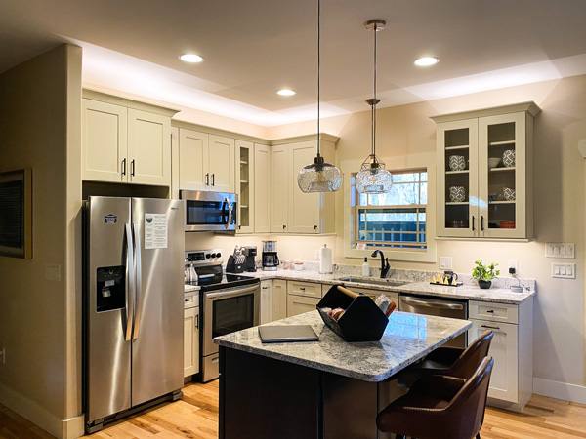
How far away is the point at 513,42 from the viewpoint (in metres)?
2.92

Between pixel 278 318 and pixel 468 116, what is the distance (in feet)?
8.91

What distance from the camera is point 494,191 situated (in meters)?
3.80

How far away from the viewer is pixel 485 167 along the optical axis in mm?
3807

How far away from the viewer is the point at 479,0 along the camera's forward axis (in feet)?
7.72

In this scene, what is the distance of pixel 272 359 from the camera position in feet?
6.97

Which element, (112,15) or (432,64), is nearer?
(112,15)

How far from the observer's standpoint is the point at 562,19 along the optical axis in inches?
102

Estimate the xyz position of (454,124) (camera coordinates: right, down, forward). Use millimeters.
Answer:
(1419, -836, 3967)

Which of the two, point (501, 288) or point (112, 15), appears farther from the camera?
point (501, 288)

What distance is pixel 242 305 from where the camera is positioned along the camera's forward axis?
4.45m

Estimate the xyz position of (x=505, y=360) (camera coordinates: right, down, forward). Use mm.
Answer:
(1627, 1081, 3459)

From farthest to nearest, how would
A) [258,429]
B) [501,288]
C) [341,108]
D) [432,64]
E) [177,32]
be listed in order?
[341,108], [501,288], [432,64], [177,32], [258,429]

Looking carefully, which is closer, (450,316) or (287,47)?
(287,47)

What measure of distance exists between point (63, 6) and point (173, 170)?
1.88 meters

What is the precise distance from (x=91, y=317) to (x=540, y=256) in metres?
3.60

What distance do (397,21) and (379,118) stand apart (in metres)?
2.20

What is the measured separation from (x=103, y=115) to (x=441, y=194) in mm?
2879

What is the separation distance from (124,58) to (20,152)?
3.72 ft

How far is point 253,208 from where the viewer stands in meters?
5.07

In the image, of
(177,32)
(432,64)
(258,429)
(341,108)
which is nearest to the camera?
(258,429)

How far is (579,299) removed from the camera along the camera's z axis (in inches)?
145

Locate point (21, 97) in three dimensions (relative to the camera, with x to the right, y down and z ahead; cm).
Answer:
(-213, -96, 355)
